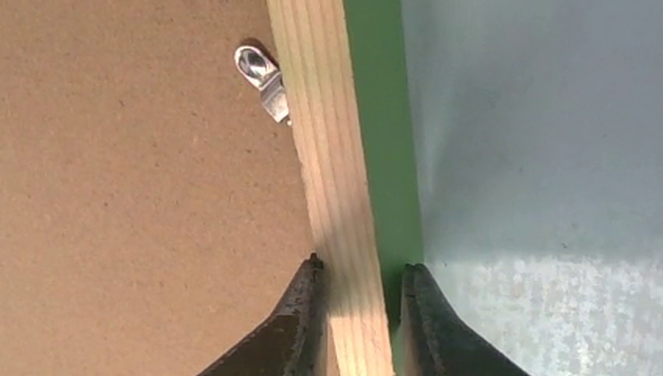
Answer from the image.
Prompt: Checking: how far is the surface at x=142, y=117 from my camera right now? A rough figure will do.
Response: 162 mm.

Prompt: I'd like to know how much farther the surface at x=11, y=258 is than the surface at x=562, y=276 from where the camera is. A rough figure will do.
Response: The gap is 102 mm.

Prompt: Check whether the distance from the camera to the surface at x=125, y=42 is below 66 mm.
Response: No

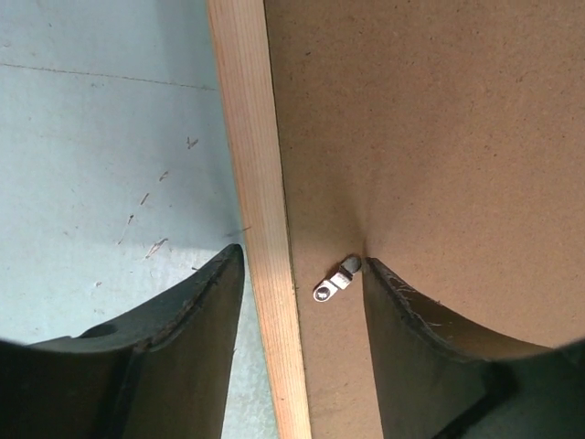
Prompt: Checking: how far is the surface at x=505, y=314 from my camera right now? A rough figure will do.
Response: 192 mm.

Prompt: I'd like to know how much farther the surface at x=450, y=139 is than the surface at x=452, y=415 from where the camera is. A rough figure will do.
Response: The gap is 89 mm.

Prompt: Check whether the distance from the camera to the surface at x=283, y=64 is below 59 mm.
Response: No

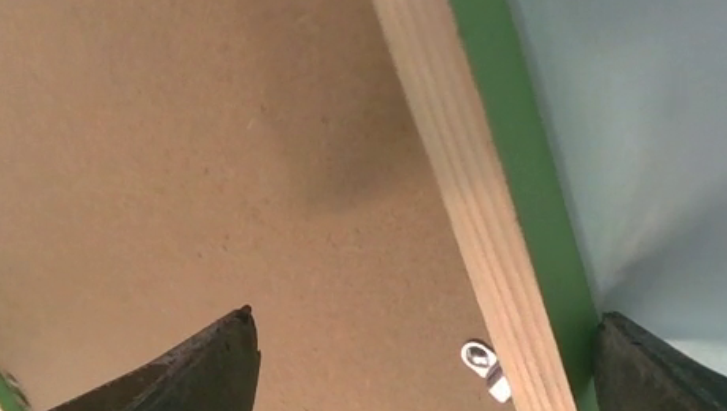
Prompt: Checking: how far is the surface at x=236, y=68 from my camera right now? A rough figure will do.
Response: 171 mm.

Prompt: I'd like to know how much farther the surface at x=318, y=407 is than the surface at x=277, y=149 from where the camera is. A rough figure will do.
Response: The gap is 39 mm.

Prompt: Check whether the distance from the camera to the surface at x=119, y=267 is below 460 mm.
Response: Yes

